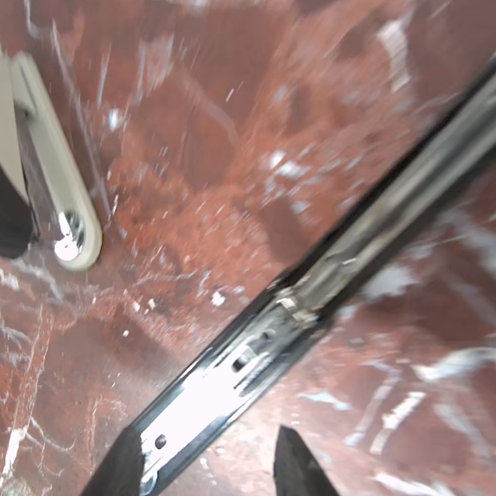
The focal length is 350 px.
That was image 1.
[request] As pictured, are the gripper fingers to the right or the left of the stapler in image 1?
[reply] right
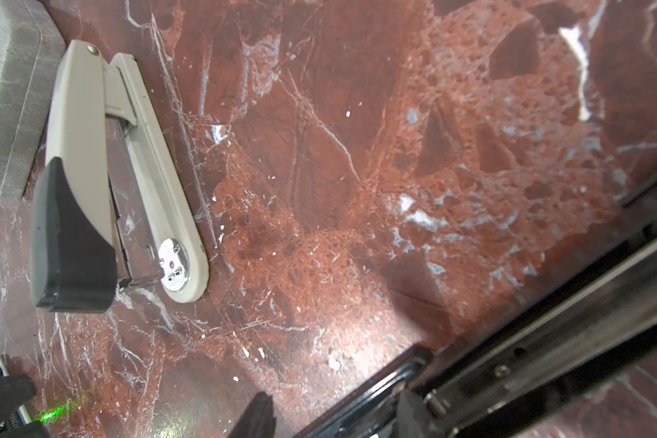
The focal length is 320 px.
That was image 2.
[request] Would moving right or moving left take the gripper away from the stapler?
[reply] right
